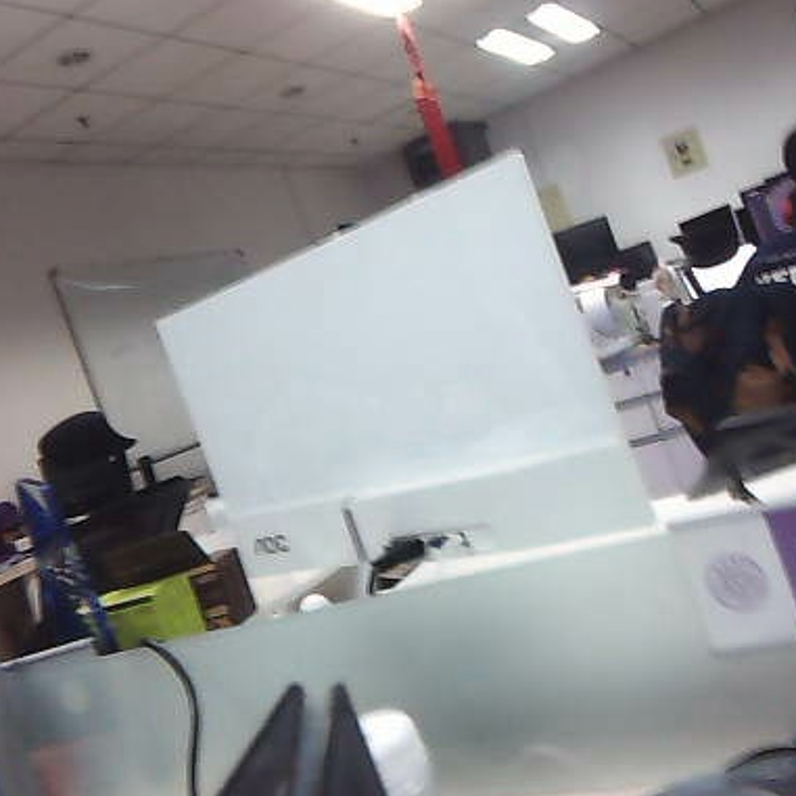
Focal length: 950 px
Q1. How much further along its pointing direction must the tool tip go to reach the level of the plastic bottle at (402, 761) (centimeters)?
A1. 16.3

